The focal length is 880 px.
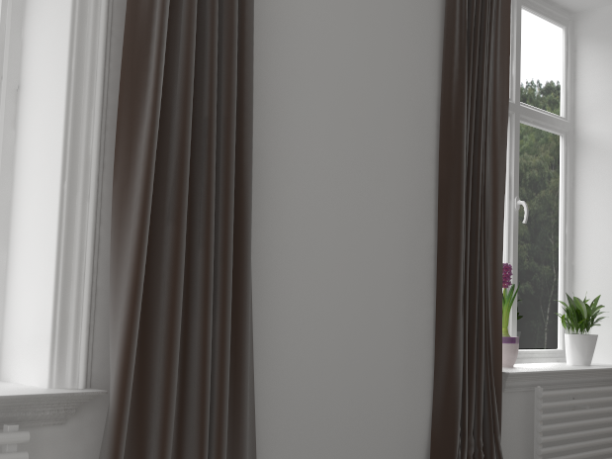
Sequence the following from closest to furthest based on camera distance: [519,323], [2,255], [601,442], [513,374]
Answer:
[2,255] → [513,374] → [601,442] → [519,323]

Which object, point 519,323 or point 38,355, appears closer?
point 38,355

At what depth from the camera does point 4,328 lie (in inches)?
99.1

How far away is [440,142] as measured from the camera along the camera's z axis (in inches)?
134

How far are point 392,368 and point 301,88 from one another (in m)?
1.06

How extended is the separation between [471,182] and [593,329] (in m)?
1.60

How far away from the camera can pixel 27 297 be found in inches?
95.9

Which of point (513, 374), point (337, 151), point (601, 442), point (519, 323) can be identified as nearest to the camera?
point (337, 151)

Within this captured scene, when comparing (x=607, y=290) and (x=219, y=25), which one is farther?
(x=607, y=290)

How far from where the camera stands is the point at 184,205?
238cm

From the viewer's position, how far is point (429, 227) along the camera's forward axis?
132 inches

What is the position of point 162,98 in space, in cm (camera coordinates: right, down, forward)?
(-39, -36, 244)

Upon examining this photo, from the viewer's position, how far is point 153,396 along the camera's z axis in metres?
2.34

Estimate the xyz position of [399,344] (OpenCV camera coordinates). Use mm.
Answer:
(347, 425, 3216)

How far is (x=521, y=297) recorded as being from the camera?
4.42 meters

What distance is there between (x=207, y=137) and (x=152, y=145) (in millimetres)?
186

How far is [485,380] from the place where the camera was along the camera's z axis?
342 cm

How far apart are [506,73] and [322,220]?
1171mm

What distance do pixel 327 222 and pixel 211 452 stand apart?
923 millimetres

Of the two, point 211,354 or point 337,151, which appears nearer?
point 211,354

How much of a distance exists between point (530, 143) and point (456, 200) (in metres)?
1.36

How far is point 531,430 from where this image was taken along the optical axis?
379 centimetres

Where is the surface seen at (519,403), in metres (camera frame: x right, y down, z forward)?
(0.92, 0.75, 3.74)
